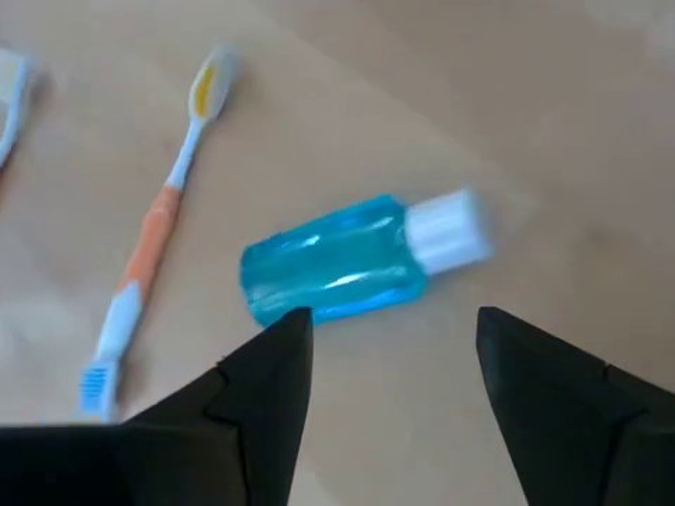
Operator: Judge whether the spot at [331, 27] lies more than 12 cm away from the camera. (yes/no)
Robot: Yes.
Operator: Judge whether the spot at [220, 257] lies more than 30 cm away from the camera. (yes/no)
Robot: No.
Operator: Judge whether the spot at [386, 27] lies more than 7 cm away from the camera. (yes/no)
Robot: Yes.
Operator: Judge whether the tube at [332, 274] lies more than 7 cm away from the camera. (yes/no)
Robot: Yes.
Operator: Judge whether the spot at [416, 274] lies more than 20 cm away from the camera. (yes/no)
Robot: No.
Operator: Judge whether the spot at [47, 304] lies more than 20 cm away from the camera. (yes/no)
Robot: Yes.
